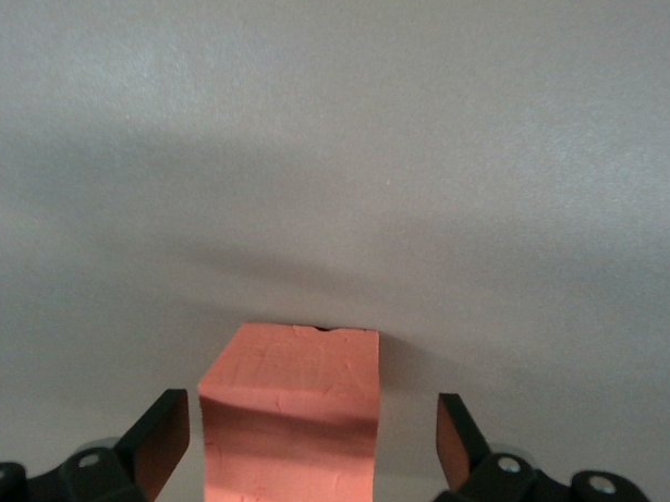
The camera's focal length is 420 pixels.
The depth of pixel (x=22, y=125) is 18.6 cm.
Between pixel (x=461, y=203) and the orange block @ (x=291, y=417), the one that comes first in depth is the orange block @ (x=291, y=417).
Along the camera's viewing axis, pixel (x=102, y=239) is 19.2 cm out.
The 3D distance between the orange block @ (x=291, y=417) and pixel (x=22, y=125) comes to 17.3 cm.
